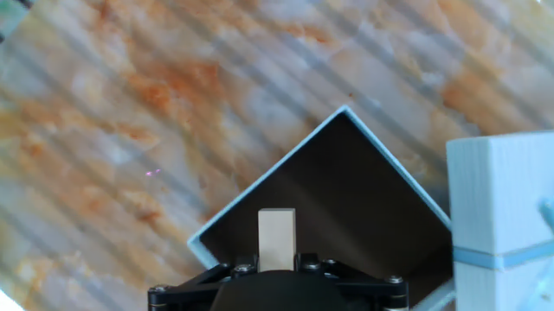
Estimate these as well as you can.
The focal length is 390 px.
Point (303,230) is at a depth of 0.332 m.
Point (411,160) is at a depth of 0.328 m.
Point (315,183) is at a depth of 0.330 m.
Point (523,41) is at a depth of 0.318 m.
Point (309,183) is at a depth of 0.331 m.
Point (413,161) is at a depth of 0.327 m.
